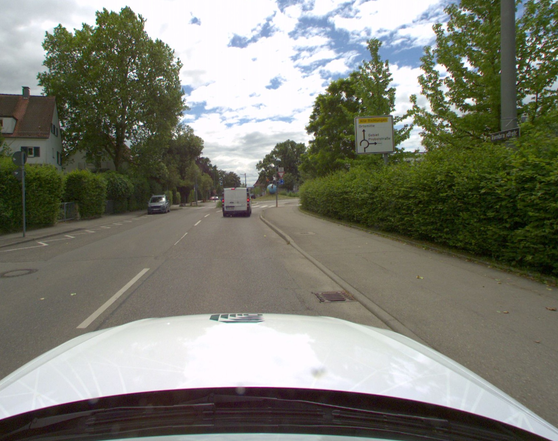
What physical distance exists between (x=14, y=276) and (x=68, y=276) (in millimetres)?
1320

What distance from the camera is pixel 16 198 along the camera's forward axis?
12.8 metres

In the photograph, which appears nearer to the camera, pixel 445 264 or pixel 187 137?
pixel 445 264

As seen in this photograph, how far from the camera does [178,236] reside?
11.4 m

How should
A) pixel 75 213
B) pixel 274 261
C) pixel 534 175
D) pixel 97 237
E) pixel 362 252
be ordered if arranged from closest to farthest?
pixel 534 175, pixel 274 261, pixel 362 252, pixel 97 237, pixel 75 213

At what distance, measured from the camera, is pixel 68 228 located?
626 inches

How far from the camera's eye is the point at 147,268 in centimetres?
659

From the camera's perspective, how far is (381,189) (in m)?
11.5

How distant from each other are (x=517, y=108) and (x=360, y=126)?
5.34m

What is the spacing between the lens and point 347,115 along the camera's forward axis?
1761 cm

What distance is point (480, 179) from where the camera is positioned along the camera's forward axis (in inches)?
275

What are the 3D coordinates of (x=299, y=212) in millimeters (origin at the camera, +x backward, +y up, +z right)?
(-22947, 591, 1211)

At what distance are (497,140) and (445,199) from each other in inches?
69.0

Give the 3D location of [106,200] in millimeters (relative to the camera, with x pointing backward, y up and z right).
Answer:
(-25427, 1619, -14603)

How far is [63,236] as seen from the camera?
41.6ft

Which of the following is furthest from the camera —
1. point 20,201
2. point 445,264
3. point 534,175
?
point 20,201

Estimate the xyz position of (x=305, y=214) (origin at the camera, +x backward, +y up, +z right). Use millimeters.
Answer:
(-20913, 421, 1497)

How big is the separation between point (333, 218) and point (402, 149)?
15.6 feet

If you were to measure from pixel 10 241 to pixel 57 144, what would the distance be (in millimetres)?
27321

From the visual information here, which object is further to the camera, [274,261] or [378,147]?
[378,147]

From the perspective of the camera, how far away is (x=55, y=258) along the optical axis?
7.75m

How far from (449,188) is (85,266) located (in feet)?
27.4

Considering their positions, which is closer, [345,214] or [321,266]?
[321,266]
